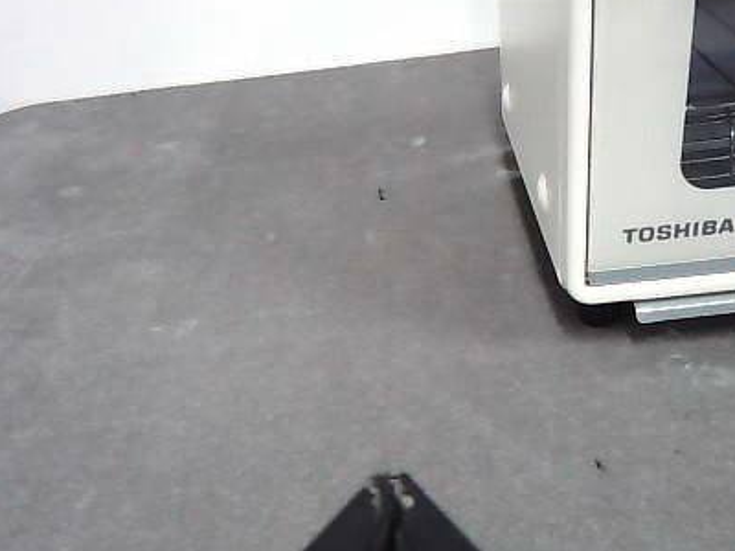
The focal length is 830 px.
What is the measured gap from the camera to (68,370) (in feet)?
1.274

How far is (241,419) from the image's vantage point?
340 millimetres

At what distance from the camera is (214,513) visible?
295 millimetres

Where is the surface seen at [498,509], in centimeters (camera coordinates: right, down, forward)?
(4.5, 8.0, 27.9)

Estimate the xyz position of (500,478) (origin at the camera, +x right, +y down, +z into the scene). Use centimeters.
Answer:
(4.7, 7.2, 29.1)

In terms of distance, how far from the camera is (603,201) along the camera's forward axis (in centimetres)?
31.3

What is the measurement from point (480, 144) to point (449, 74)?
0.519ft

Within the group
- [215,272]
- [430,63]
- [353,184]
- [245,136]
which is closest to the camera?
[215,272]

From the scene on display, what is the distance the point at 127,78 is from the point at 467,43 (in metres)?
0.302

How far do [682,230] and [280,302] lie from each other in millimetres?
194

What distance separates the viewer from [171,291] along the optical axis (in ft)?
1.450

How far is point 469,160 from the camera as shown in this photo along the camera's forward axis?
540 millimetres

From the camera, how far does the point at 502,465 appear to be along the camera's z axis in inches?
11.69

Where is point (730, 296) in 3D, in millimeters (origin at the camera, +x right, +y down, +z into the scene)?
(146, 9, 334)

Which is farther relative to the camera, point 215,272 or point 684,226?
point 215,272

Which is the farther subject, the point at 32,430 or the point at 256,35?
the point at 256,35

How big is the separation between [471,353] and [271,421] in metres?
0.091

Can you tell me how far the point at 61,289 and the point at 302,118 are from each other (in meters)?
0.259

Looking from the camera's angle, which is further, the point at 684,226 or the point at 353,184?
the point at 353,184

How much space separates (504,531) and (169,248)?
0.287 metres

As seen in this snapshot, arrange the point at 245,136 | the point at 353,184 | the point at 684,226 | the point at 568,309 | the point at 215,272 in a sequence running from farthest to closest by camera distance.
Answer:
the point at 245,136 → the point at 353,184 → the point at 215,272 → the point at 568,309 → the point at 684,226

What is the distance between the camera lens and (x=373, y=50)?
75.6 cm

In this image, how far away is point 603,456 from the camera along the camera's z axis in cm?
29.4
